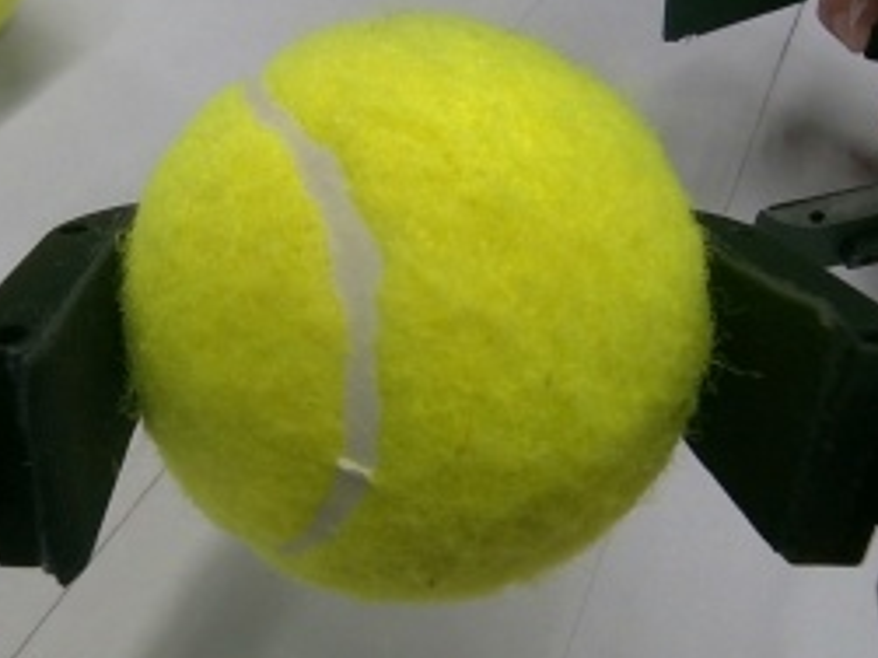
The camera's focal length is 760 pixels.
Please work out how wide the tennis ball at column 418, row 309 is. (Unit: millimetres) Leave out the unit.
66

